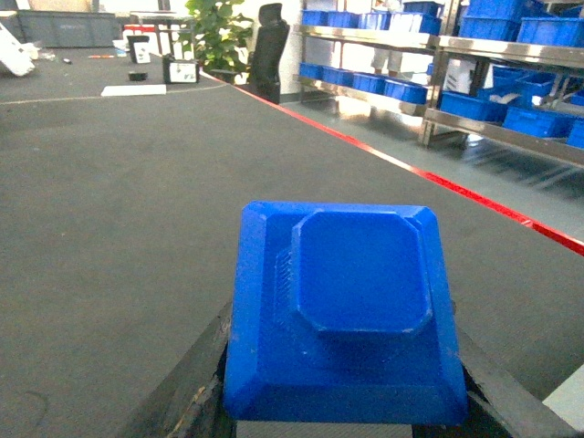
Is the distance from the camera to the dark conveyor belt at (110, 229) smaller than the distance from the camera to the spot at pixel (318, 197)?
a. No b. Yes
b.
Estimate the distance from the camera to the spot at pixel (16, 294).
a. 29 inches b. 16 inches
b.
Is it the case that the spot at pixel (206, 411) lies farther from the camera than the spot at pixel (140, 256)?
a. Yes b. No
b.
